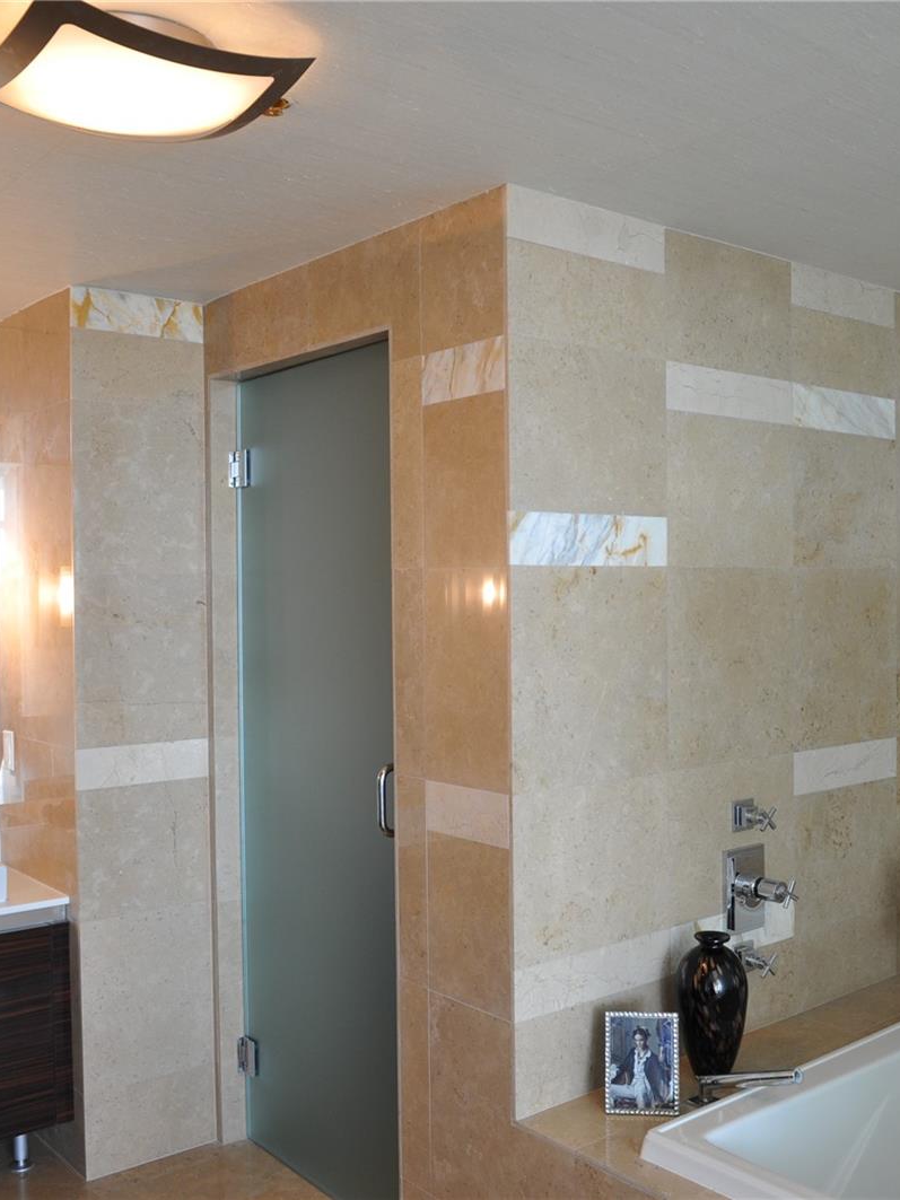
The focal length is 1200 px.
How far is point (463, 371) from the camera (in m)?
2.492
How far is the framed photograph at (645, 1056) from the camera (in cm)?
244.1
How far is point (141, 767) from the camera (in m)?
3.227
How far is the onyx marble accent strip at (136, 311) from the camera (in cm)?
325.8
